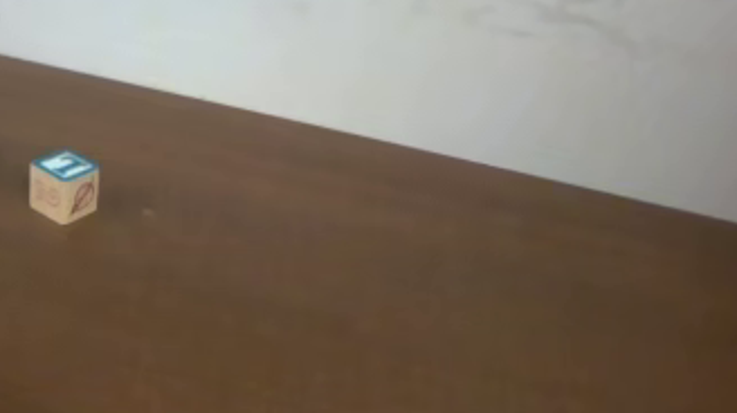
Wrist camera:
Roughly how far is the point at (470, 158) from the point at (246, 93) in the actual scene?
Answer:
20.0 cm
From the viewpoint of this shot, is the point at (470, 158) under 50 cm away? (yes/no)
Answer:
no
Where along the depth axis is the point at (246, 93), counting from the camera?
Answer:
62.5 cm
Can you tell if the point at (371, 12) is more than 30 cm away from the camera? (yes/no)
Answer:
yes
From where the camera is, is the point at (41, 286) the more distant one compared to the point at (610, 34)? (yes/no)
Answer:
no
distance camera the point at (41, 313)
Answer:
34.9 cm
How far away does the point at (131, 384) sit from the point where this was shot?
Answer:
32.5 cm
